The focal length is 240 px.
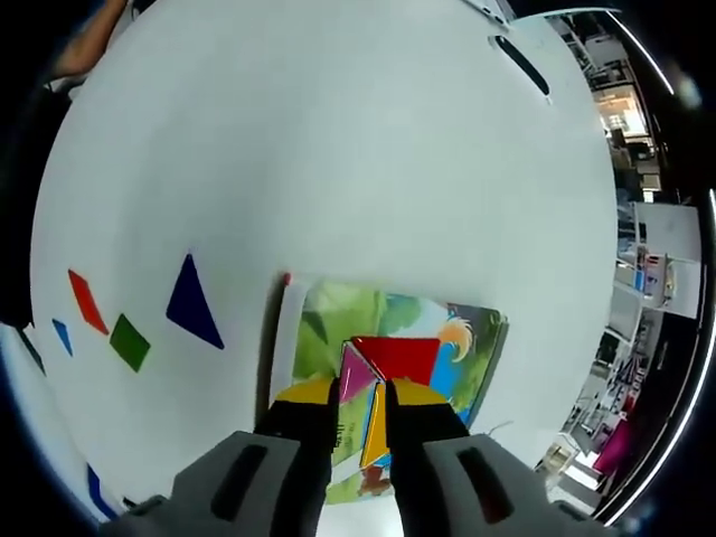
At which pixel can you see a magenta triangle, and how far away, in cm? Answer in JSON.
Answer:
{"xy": [356, 374], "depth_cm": 12.5}

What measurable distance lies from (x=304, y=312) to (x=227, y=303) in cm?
4.9

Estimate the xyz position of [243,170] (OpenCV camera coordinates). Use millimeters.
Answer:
(-67, -56, 114)

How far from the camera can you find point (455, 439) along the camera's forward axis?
6.1 centimetres

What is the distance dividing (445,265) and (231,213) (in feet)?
0.48

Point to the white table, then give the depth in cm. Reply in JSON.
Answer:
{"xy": [336, 145], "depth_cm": 12.9}

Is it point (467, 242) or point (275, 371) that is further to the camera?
point (467, 242)

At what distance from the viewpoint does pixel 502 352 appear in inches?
8.14

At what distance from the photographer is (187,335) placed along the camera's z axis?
0.11 metres

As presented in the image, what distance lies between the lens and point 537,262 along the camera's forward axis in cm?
21.3

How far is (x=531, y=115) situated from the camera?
0.649 feet

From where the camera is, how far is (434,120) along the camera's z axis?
0.15 meters

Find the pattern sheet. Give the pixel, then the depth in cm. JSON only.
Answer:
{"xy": [336, 319], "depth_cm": 12.0}

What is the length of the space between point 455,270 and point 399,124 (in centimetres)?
11.3

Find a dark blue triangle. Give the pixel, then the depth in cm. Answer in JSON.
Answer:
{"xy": [191, 305], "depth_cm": 11.2}

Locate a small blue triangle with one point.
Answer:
[60,336]

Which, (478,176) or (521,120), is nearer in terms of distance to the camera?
(478,176)

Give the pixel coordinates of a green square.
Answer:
(129,341)

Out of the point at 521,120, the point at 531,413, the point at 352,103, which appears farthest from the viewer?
the point at 531,413

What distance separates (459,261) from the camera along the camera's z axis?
0.17 meters

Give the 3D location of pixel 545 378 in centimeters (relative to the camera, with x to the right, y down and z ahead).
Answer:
(30.9, 18.2, 27.5)

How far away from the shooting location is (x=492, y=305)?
0.618 feet

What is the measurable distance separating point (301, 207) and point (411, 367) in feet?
0.38
